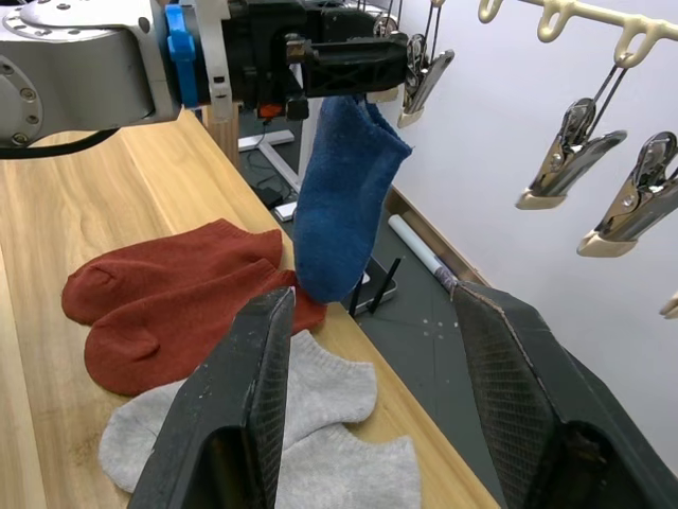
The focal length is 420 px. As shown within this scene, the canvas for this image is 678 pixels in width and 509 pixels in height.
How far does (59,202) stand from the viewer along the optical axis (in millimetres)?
449

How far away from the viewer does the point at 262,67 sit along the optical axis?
205 mm

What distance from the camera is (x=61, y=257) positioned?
1.288 feet

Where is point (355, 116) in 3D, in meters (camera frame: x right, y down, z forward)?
(0.010, -0.086, 0.268)

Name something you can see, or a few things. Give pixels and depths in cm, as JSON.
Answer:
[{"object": "hanging blue sock", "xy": [345, 202], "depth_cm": 32.4}]

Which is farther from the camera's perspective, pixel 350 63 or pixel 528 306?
pixel 350 63

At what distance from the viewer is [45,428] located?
0.285 meters

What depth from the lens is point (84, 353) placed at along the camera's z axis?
31.1cm

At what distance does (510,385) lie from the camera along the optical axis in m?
0.071

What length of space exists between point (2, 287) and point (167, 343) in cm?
17.0

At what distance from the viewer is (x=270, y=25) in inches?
7.69

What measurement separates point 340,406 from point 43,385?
0.222m

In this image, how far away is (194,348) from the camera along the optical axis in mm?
327

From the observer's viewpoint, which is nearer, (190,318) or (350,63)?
(350,63)

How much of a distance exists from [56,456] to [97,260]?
16.5cm

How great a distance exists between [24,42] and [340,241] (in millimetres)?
228

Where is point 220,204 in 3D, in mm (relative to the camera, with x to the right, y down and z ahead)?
(-138, -53, 482)

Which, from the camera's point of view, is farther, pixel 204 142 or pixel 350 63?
pixel 204 142
